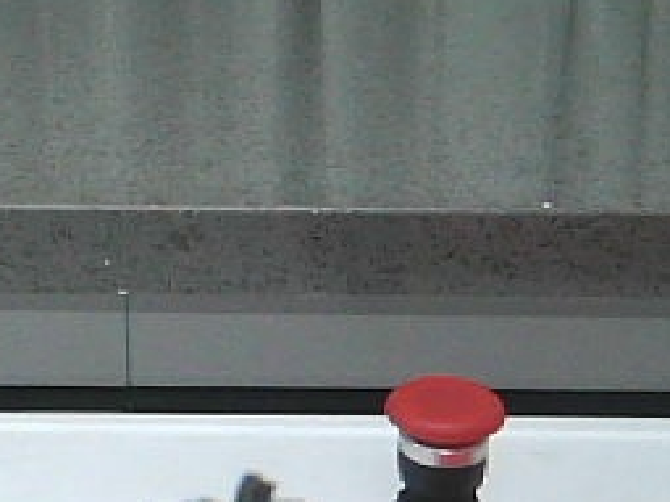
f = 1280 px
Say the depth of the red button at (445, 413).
The camera is 417 mm from the red button at (445, 413).
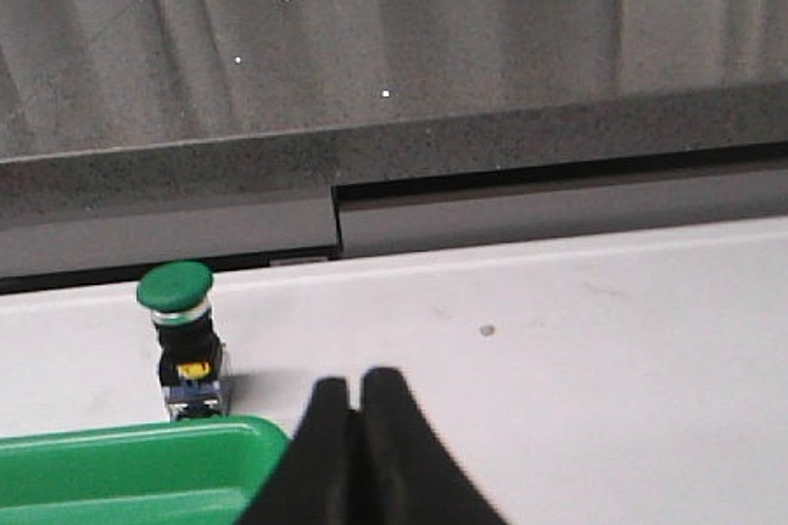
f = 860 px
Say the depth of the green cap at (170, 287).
The camera is 420 mm from the green cap at (170, 287).
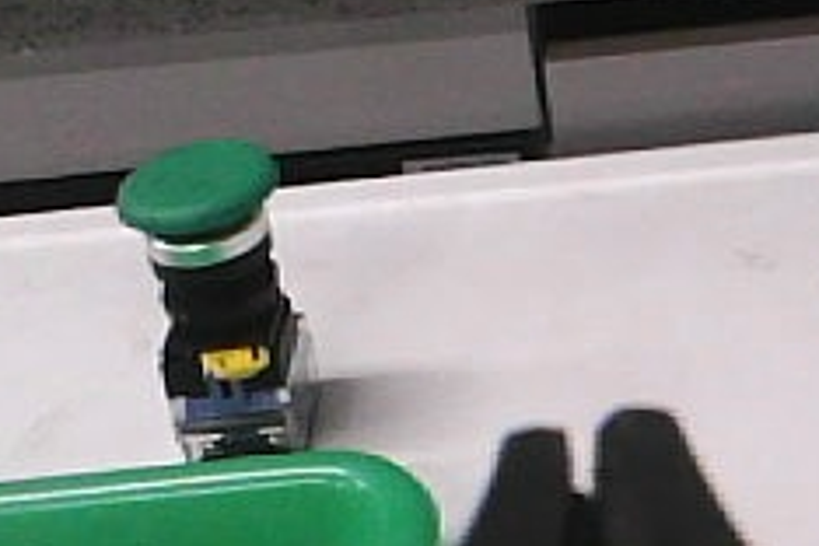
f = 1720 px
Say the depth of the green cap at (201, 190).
The camera is 401 mm from the green cap at (201, 190).
